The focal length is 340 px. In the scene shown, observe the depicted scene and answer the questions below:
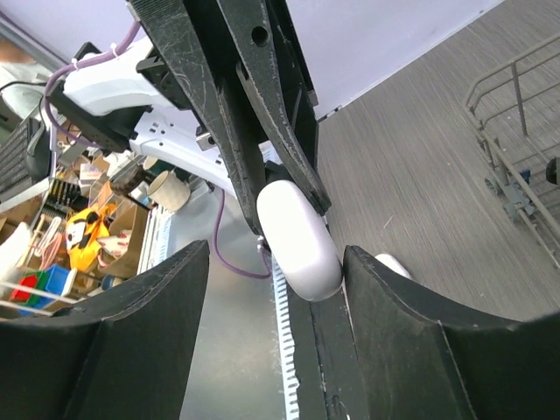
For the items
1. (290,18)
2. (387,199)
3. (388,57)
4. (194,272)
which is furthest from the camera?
(388,57)

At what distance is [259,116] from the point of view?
15.4 centimetres

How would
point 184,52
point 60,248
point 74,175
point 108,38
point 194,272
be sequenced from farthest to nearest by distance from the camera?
point 74,175
point 60,248
point 108,38
point 184,52
point 194,272

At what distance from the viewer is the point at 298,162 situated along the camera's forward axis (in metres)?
0.147

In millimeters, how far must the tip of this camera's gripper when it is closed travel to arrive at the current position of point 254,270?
524

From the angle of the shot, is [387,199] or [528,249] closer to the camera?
[528,249]

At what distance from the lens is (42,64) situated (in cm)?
65.5

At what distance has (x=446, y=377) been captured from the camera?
0.060m

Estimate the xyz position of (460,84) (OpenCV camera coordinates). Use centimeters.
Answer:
(30.0, -20.9, 56.8)

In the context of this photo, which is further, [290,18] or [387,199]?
[387,199]

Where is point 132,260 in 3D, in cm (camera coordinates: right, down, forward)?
(-100.8, 34.4, 231.2)

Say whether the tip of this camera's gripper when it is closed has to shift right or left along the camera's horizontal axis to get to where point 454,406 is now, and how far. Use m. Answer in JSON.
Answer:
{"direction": "right", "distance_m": 0.034}

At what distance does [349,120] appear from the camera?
0.700m

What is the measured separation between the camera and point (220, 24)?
0.161 m

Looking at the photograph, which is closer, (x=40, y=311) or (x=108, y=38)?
(x=108, y=38)

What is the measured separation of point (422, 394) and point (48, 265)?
3013 mm

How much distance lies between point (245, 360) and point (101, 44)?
653 millimetres

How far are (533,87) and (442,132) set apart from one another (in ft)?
0.425

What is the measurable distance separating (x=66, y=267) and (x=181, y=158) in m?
2.566

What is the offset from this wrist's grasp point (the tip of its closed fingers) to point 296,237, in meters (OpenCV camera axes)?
(0.008, -0.007, -0.018)

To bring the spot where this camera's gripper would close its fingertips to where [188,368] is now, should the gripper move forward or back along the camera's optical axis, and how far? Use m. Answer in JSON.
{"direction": "back", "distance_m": 0.032}

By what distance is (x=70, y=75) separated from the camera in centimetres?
41.2

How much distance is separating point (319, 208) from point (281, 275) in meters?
0.477

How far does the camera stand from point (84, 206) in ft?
11.041

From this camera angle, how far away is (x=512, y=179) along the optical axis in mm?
406

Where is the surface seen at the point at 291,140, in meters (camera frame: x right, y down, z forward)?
(0.005, -0.030, 0.148)

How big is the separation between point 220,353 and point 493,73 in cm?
58.5
